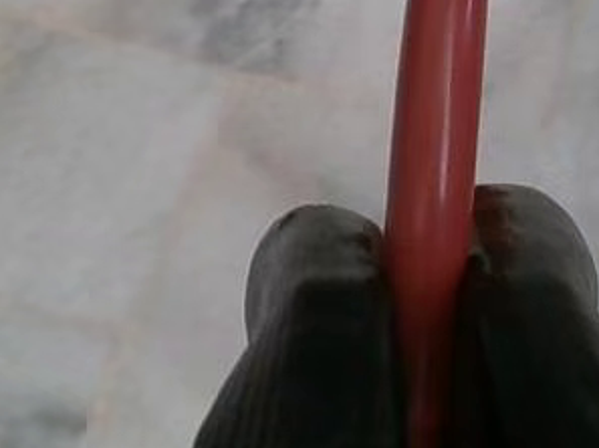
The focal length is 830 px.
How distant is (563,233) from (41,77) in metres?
0.634

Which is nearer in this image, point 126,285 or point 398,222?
point 398,222

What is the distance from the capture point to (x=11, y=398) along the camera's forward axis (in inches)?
26.48

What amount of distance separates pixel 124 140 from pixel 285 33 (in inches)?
6.08

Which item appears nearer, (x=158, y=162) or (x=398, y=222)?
(x=398, y=222)

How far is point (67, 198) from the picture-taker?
0.663m

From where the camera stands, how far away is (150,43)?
653mm

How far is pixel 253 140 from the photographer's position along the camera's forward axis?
64.5 centimetres

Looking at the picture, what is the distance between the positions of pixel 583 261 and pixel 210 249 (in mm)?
577

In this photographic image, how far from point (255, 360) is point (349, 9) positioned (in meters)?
0.595

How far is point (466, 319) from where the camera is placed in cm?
7.4

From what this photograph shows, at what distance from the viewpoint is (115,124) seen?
2.156 ft

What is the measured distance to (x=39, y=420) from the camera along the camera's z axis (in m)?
0.670

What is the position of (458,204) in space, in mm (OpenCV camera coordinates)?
(16, -2, 81)

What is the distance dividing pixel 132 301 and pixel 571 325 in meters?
0.613

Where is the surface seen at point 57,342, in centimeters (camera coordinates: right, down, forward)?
(-19.3, 9.4, 66.7)

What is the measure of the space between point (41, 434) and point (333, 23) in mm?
404

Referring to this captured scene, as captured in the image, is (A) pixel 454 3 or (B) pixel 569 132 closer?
(A) pixel 454 3

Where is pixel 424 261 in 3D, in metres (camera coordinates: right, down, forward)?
(0.012, 0.004, 0.079)

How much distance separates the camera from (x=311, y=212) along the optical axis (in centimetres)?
10.0

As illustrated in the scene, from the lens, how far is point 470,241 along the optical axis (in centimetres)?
8.2
